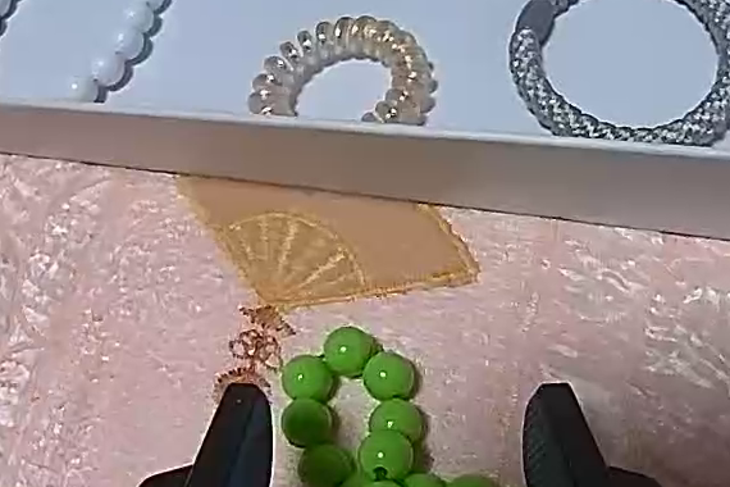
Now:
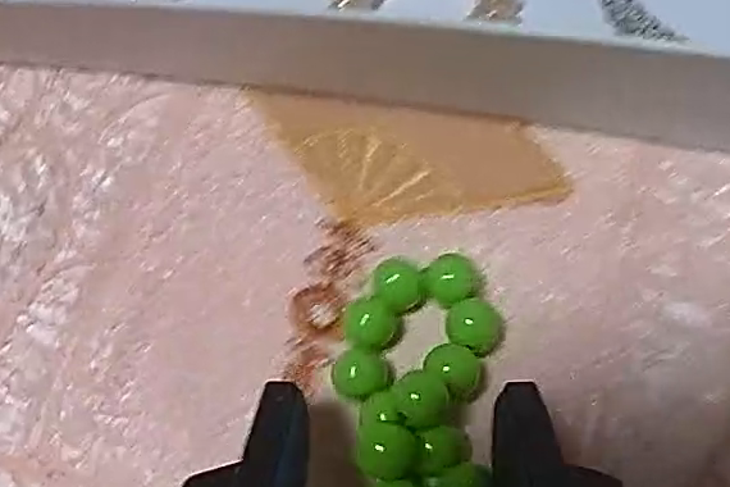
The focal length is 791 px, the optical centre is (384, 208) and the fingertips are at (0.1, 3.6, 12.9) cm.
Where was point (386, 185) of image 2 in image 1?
[303, 270]
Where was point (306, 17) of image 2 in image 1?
[223, 120]
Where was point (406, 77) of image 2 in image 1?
[322, 168]
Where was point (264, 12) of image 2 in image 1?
[185, 116]
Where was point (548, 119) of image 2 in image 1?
[458, 202]
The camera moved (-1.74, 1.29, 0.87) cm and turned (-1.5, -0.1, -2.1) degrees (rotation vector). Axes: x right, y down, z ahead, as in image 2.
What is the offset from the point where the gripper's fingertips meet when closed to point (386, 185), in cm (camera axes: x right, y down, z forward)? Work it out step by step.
In image 1: (303, 270)
Lens distortion: small
Corrected for the turn = (303, 270) rotated by (1.5, 0.1, 2.1) degrees = (303, 246)
Parallax in x = 303 - 386 = -83 px
Pixels from centre = 303 - 384 = -81 px
Depth = (focal length * move right - pixels from centre * move ahead) / parallax = (791 * (-1.74) - (-81) * 0.87) / (-83) = (-1376.34 - (-70.47)) / (-83) = -1305.87 / (-83) = 15.7 cm
Right of the camera = (x - centre x) * depth / focal length = (386 - 384) * 15.7 / 791 = 0.0 cm
Down from the camera = (y - centre y) * depth / focal length = (185 - 208) * 15.7 / 791 = -0.5 cm
Offset = (right, down, depth) - fingertips = (0.0, -0.5, 15.7) - (0.1, 3.6, 12.9) = (-0.1, -4.1, 2.8) cm
Would closing now pinch that exact spot? no
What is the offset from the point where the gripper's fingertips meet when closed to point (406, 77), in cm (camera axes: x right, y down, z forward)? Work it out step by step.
In image 1: (322, 168)
Lens distortion: small
Corrected for the turn = (322, 168) rotated by (1.5, 0.1, 2.1) degrees = (325, 145)
Parallax in x = 325 - 406 = -81 px
Pixels from centre = 325 - 384 = -59 px
Depth = (focal length * move right - pixels from centre * move ahead) / parallax = (791 * (-1.74) - (-59) * 0.87) / (-81) = (-1376.34 - (-51.33)) / (-81) = -1325.01 / (-81) = 16.4 cm
Right of the camera = (x - centre x) * depth / focal length = (406 - 384) * 16.4 / 791 = 0.5 cm
Down from the camera = (y - centre y) * depth / focal length = (77 - 208) * 16.4 / 791 = -2.7 cm
Offset = (right, down, depth) - fingertips = (0.5, -2.7, 16.4) - (0.1, 3.6, 12.9) = (0.4, -6.3, 3.5) cm
Would closing now pinch that exact spot? no
